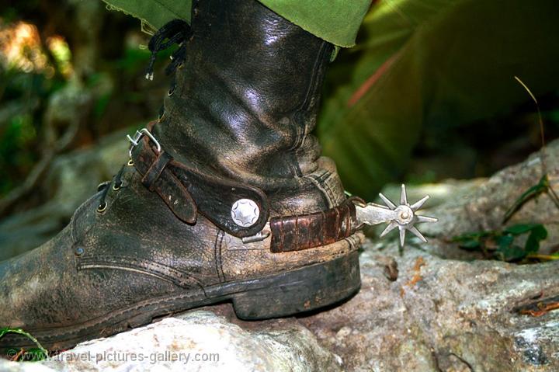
**How much distance separates the camera from the leather ankle strap located at (196, 190)?**
0.583 meters

**How far does the camera sit from the strap buckle located at (139, 137)?**
0.607 meters

**How far does the camera sit from the boot heel located at (300, 290)?**
0.587 meters

**Compute the norm of the vector from the leather ankle strap located at (196, 190) to the strap buckle located at (139, 137).**
0.056 meters

**Estimate depth: pixel (156, 215).**
0.591 meters

